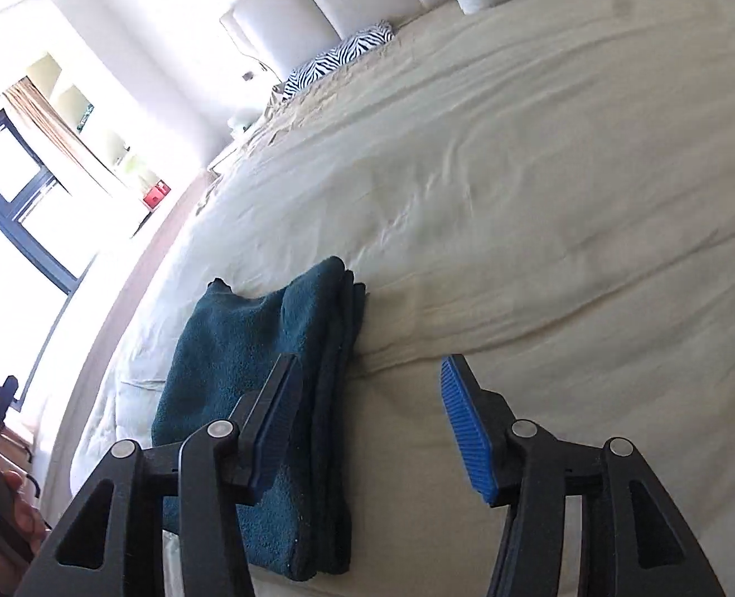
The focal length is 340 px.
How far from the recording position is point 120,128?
5.256 feet

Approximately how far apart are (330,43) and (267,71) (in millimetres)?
484

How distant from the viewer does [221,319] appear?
1.063ft

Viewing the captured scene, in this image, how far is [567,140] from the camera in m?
0.246

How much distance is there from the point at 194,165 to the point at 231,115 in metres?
0.428

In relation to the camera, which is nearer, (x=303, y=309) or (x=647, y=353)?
(x=647, y=353)

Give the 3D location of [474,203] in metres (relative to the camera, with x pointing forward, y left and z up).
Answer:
(0.274, -0.090, 0.079)

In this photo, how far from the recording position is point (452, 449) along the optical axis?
17.2 cm

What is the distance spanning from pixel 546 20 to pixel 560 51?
200 millimetres

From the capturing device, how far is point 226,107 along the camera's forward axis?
6.147ft

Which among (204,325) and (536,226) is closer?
(536,226)

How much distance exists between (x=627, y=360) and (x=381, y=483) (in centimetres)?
15.1

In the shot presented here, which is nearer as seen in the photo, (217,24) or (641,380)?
(641,380)

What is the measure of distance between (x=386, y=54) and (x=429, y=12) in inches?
23.99

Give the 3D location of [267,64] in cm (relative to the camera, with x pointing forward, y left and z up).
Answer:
(153.7, 55.9, 128.7)

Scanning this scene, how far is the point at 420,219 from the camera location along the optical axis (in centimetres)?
30.2

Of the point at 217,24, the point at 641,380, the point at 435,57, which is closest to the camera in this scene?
the point at 641,380

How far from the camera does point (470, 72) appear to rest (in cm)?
43.8

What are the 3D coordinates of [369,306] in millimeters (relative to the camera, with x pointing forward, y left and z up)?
(272, -2, -7)

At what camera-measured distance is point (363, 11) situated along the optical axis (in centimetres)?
123.4

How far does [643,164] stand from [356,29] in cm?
167.4

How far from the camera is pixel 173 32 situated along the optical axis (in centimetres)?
142.0

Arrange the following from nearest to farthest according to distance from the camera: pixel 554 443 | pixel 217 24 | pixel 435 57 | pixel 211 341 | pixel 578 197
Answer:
pixel 554 443 < pixel 578 197 < pixel 211 341 < pixel 435 57 < pixel 217 24
